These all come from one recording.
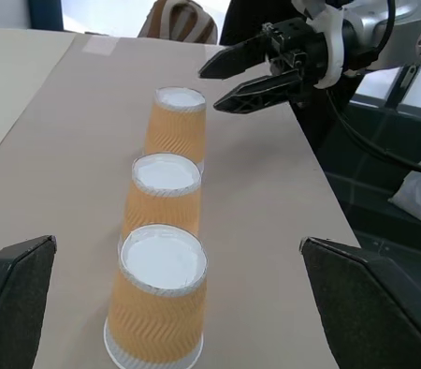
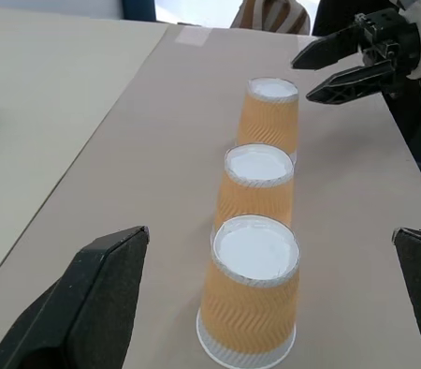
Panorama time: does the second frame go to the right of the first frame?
no
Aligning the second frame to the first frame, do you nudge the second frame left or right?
left
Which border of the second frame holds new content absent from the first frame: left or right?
left
